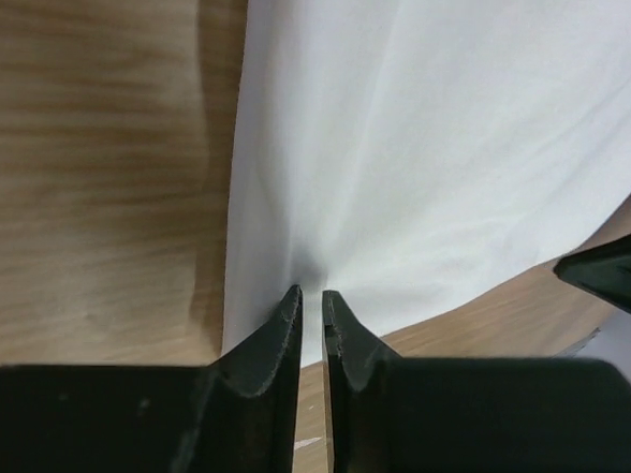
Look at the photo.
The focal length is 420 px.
Distance from camera: which is greater, the point at (x=249, y=52) or the point at (x=112, y=352)?
(1) the point at (x=249, y=52)
(2) the point at (x=112, y=352)

(2) the point at (x=112, y=352)

Tell me how far into the scene the point at (x=321, y=435) sits, measured from the camera.
(1) 294 millimetres
(2) 170 millimetres
(3) 99 millimetres
(4) 57 millimetres

(1) 294 millimetres

How far away does the point at (x=441, y=299) sit from the point where this was shot?
(1) 105 millimetres
(2) 449 millimetres
(3) 51 millimetres
(4) 217 millimetres

(4) 217 millimetres

I want the one farther from the camera, the point at (x=404, y=116) or the point at (x=386, y=298).
(1) the point at (x=386, y=298)
(2) the point at (x=404, y=116)

(1) the point at (x=386, y=298)

Let me know the depth of the point at (x=59, y=186).
(1) 88 millimetres
(2) 40 millimetres

(1) 88 millimetres

Distance between the point at (x=59, y=186) and the point at (x=112, y=352) please
(1) 29 millimetres
(2) 62 millimetres
(3) 13 millimetres

(2) 62 millimetres

